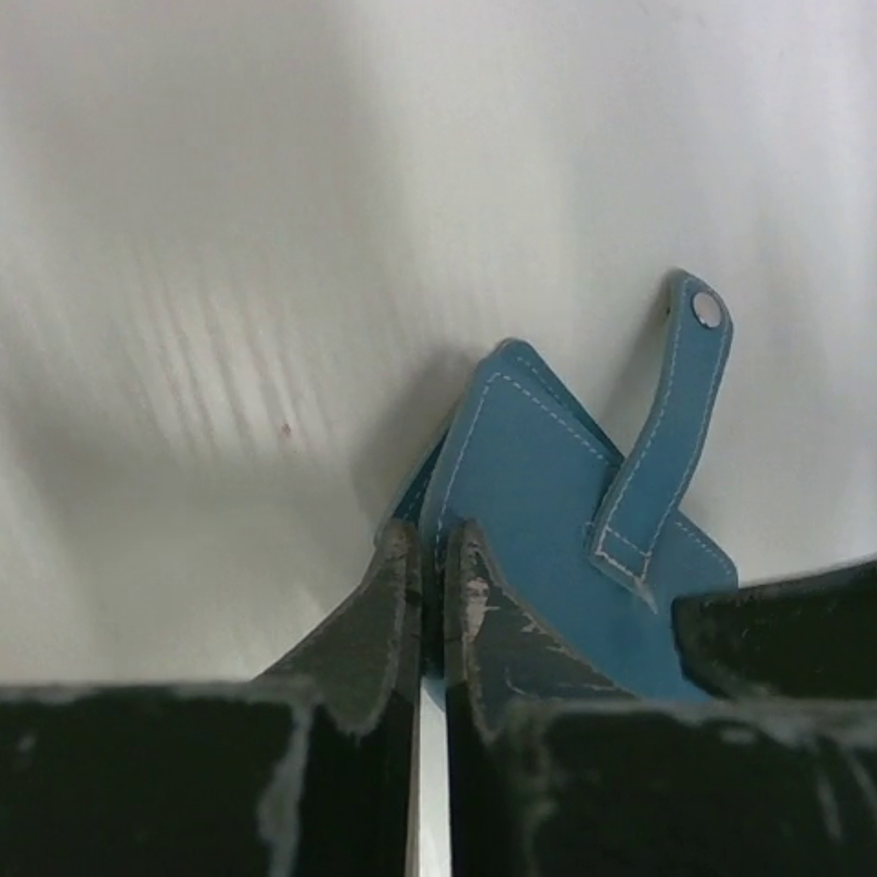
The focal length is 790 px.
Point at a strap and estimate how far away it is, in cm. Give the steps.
Pixel: (653, 475)
Edges: (618, 581), (708, 288)
Span in pixels = √((708 − 618)² + (581 − 288)²) = 307 px
Physical span ≈ 7.9 cm
Depth = focal length × physical span ÷ span in pixels = 790 × 7.9 ÷ 307 = 20.3 cm
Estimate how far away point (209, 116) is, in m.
0.14
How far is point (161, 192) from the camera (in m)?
0.14
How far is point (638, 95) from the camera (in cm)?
18.9
